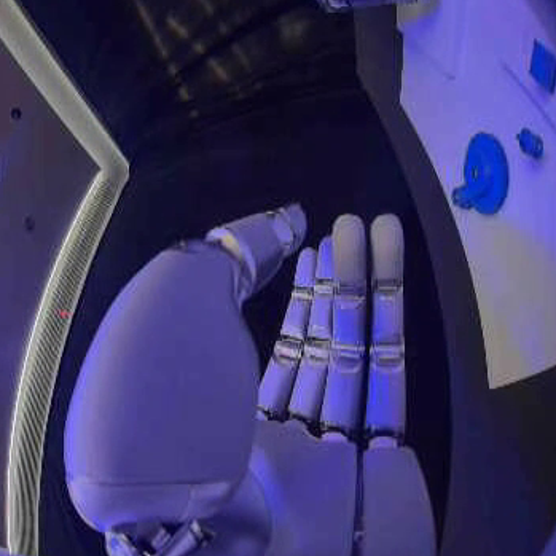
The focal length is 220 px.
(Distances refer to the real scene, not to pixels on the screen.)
[INFO] distance from pixel (48,316) to pixel (104,204): 84.4 centimetres
[INFO] pixel (97,214) z distance from camera: 130.8 centimetres
[INFO] pixel (104,204) depth (from camera): 135.3 centimetres
[INFO] pixel (72,163) observed depth: 109.1 centimetres
[INFO] farther from lens, pixel (48,316) or pixel (88,113): Pixel (88,113)
[INFO] pixel (62,168) range from camera: 102.0 centimetres
